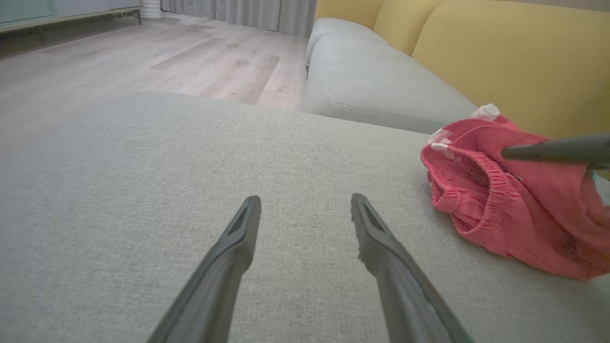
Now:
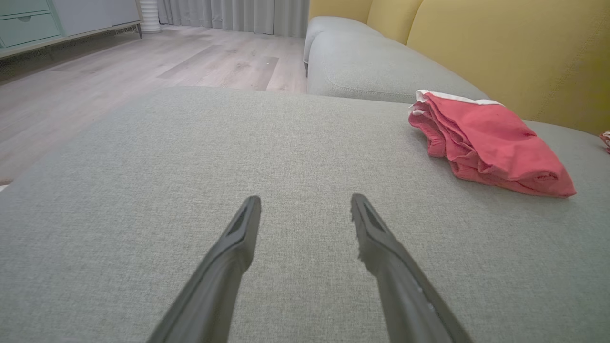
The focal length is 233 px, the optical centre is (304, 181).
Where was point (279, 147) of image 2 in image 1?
[248, 193]
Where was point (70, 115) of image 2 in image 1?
[52, 103]
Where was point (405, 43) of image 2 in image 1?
[410, 54]
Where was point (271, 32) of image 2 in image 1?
[276, 29]
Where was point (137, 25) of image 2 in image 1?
[137, 11]
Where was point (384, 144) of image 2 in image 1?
[376, 193]
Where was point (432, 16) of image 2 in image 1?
[440, 30]
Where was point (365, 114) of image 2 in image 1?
[359, 147]
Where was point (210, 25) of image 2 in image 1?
[214, 16]
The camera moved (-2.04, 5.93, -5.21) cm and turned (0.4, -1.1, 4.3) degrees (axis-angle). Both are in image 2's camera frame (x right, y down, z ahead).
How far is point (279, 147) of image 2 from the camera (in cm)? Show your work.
Same point in image 1: (248, 193)
Lens distortion: small
Without the rotation = (248, 193) rotated by (-0.4, 1.1, -4.3) degrees = (254, 199)
Parallax in y = 199 - 147 = 52 px
Pixels from centre = 199 - 181 = 18 px
Depth = (focal length * move down - pixels from centre * move ahead) / parallax = (233 * 5.93 - 18 * (-5.21)) / 52 = (1381.69 - (-93.78)) / 52 = 1475.47 / 52 = 28.4 cm
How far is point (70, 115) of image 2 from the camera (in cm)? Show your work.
Same point in image 1: (52, 103)
Lens distortion: too large to triangulate
Depth: about 106.7 cm
